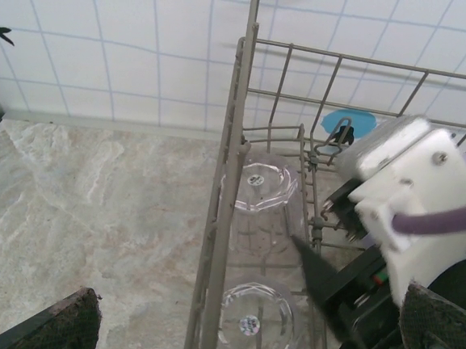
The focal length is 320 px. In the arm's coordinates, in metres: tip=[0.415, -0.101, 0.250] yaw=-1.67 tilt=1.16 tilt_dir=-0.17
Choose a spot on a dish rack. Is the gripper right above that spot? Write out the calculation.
Dish rack: pixel (304, 145)
Going straight down, the gripper lands: below the image
Offset right in the image ≈ 0.126 m
Offset up in the image ≈ 0.342 m
Image right, in the arm's axes = (cos(yaw), sin(yaw)) = (cos(-1.67), sin(-1.67)) = (-0.099, -0.995)
Image up, in the arm's axes = (-sin(yaw), cos(yaw)) = (0.995, -0.099)
Move = offset right · image right + offset up · image up = 0.126 · (-0.099, -0.995) + 0.342 · (0.995, -0.099) = (0.328, -0.159) m
Target = tip + move = (0.415, -0.101) + (0.328, -0.159) = (0.743, -0.260) m
Distance to move = √(0.328² + (-0.159)²) = 0.365 m
Lined up (within 0.02 m)? 0.365 ≥ 0.02, so no
